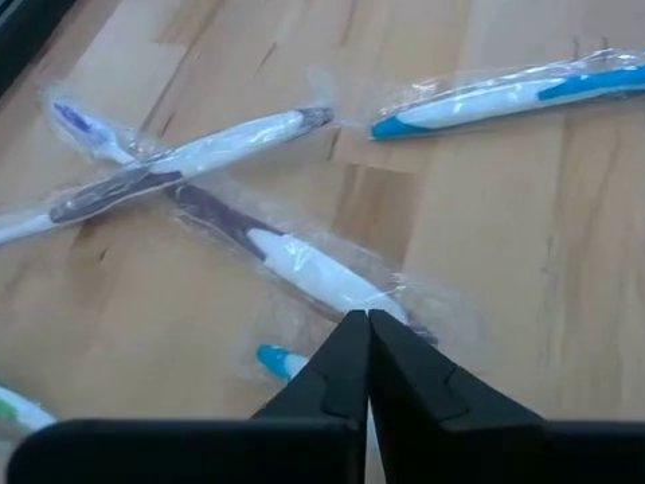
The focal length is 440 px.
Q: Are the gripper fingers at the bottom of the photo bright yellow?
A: No, the gripper fingers are black.
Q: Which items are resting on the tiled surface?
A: The surface is wood, not tile.
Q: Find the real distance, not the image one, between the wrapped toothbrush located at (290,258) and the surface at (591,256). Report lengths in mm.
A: 97
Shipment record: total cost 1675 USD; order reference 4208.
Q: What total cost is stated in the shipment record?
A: 1675 USD
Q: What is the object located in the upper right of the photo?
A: It is a blue and white toothbrush in a clear plastic wrapper.
